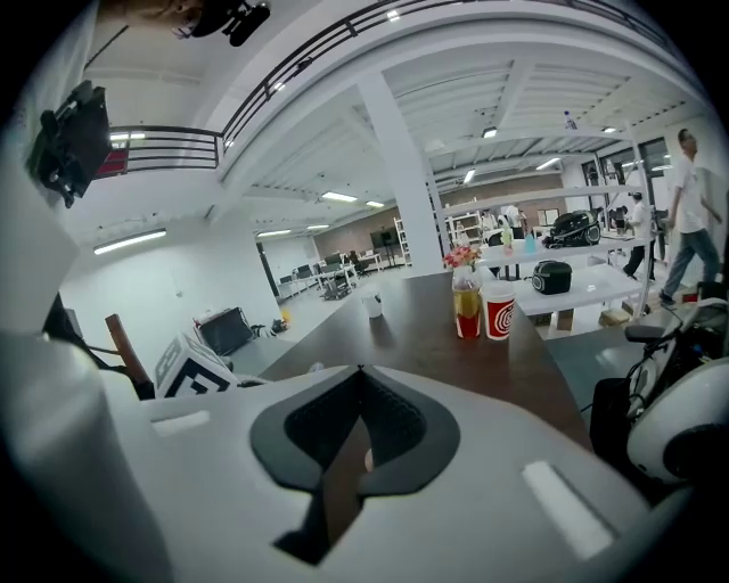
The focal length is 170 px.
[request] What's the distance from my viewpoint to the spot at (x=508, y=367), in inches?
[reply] ~11.1 inches
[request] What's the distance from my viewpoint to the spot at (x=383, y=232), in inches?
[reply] ~216.1 inches
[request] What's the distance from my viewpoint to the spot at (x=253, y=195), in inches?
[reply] ~93.9 inches
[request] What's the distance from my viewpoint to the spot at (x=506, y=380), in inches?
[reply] ~10.1 inches
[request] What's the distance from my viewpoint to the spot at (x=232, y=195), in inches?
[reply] ~77.5 inches
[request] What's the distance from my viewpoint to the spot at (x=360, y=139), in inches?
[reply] ~79.5 inches
